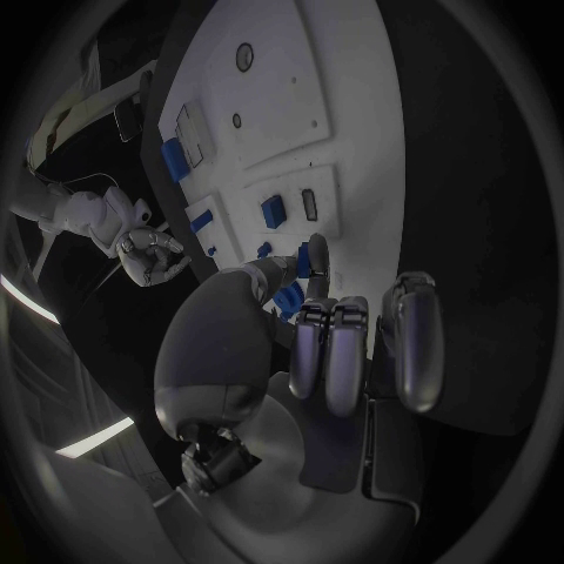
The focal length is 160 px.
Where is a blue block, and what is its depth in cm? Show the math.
Position in the image: (273, 210)
Opposite edges: (264, 214), (285, 209)
Size in pixels = sqrt((285 - 264)^2 + (214 - 209)^2) = 22 px
Physical size ≈ 2.1 cm
Distance from the camera = focal length * physical size / size in pixels = 160 * 2.1 / 22 = 15.3 cm
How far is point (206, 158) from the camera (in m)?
0.168
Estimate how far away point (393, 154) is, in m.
0.074
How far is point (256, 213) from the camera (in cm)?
19.3
